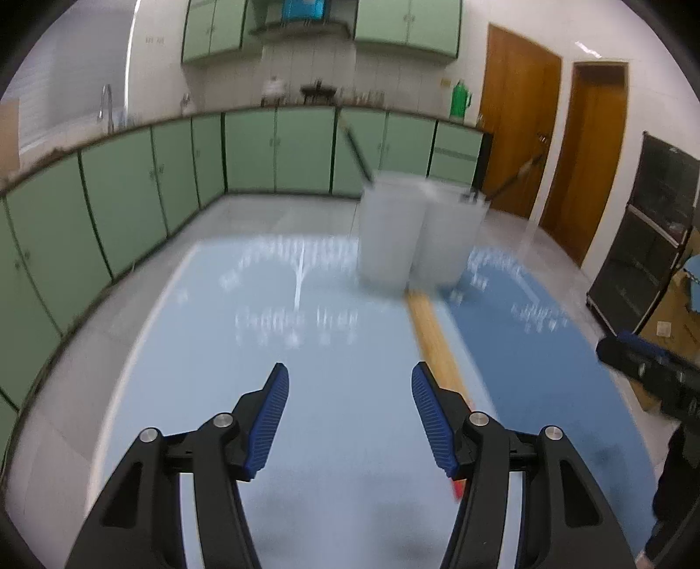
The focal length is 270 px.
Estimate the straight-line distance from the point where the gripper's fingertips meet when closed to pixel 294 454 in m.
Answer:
0.10

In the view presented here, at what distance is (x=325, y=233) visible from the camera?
5.128 ft

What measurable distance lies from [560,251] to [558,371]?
2.46 metres

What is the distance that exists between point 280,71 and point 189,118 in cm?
111.5

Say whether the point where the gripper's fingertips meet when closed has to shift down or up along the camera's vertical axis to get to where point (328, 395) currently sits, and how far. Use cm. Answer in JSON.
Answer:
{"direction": "down", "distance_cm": 4.6}

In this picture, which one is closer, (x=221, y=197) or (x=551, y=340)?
(x=551, y=340)

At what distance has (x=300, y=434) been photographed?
0.18m

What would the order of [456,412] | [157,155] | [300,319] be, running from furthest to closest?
1. [157,155]
2. [300,319]
3. [456,412]

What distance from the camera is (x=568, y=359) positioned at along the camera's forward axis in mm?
252

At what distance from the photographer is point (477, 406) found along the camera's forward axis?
0.21 metres

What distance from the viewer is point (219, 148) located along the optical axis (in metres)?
1.76

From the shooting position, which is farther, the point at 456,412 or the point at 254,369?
the point at 254,369

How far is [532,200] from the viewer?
2.31 m

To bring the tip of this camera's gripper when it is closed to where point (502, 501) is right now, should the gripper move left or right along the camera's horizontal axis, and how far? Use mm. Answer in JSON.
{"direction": "right", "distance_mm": 36}

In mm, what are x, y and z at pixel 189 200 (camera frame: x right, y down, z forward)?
(-1113, -672, 1539)

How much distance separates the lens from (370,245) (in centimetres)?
30.7

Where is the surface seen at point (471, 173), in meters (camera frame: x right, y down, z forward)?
(0.950, -0.967, 1.783)

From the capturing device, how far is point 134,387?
0.18 metres

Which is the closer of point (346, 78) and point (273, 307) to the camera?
point (273, 307)

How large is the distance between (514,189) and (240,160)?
8.757 ft

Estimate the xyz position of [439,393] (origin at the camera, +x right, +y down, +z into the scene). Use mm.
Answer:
(34, 36, 92)

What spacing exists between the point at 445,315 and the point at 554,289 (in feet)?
5.29

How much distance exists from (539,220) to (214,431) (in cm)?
320.5

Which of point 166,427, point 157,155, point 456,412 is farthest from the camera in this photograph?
point 157,155

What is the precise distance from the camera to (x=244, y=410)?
0.08 meters

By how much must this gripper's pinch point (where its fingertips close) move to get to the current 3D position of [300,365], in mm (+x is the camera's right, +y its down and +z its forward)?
(-44, 26, 102)

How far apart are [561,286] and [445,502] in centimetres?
185.7
